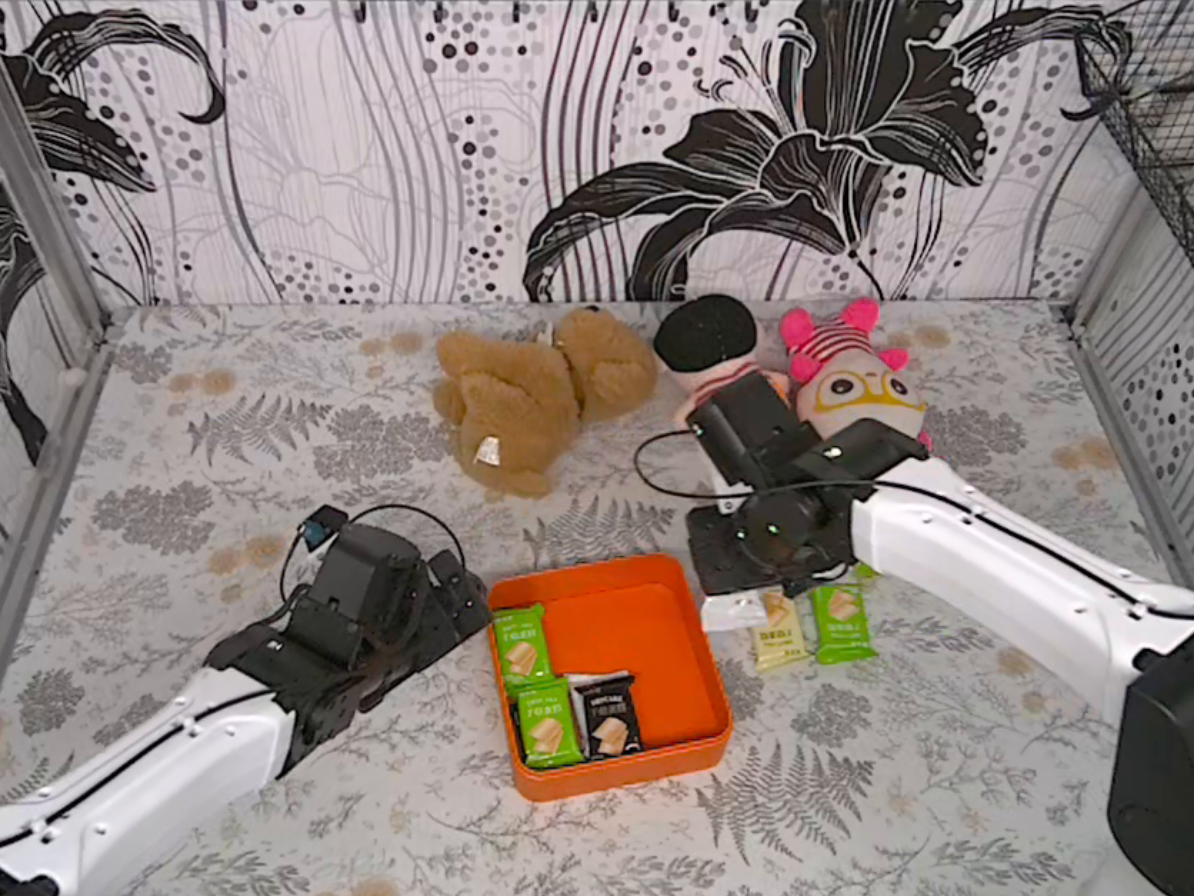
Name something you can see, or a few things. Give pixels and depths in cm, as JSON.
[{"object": "brown teddy bear plush", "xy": [516, 410], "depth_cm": 101.2}]
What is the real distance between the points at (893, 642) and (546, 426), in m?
0.382
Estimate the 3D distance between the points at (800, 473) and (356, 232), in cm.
70.2
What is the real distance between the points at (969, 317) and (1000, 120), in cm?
24.5
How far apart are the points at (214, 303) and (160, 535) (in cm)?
33.0
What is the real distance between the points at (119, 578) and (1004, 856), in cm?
82.9
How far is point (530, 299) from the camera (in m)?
1.262
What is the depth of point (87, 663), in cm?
96.3
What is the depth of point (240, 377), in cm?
118.1
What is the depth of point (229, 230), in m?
1.182
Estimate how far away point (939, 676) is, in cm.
94.7
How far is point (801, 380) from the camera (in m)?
1.109
